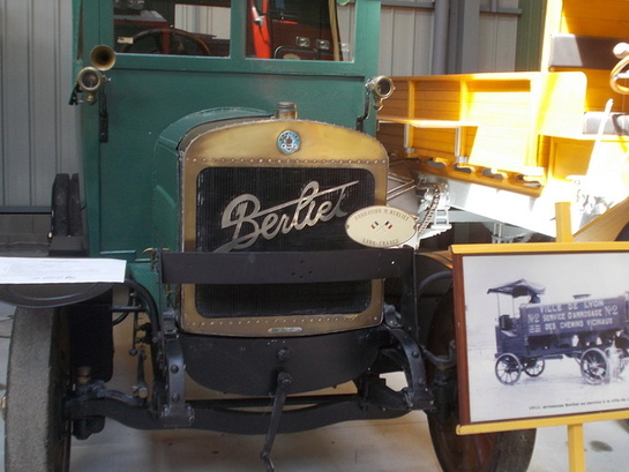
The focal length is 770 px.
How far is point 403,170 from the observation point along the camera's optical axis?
6431mm

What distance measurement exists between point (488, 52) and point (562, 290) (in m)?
7.09

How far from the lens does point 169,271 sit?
236cm

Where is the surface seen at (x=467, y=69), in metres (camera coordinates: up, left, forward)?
(1.80, -1.66, 8.35)

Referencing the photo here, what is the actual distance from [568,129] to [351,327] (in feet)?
7.32

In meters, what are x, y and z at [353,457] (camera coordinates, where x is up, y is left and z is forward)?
(-0.92, -0.16, 3.25)

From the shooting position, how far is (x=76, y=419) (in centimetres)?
261

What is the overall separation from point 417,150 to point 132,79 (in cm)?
331

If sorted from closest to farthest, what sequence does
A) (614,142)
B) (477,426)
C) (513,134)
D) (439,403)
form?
(477,426), (439,403), (614,142), (513,134)

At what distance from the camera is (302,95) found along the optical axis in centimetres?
349

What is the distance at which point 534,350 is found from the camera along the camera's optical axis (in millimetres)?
2163

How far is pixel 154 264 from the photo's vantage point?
9.81 ft

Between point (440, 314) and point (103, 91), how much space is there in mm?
1665

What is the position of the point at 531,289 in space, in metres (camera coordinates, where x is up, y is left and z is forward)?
(-0.15, -0.61, 2.18)

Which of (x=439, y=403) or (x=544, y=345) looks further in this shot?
(x=439, y=403)

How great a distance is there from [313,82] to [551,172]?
5.85ft

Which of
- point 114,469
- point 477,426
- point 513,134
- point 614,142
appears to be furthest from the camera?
point 513,134

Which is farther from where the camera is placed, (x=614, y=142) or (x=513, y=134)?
(x=513, y=134)

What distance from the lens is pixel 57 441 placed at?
99.0 inches

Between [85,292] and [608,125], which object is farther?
[608,125]

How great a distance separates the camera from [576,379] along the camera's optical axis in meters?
2.19

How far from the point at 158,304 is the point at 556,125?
8.37ft

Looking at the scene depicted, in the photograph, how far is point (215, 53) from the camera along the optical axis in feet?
11.4
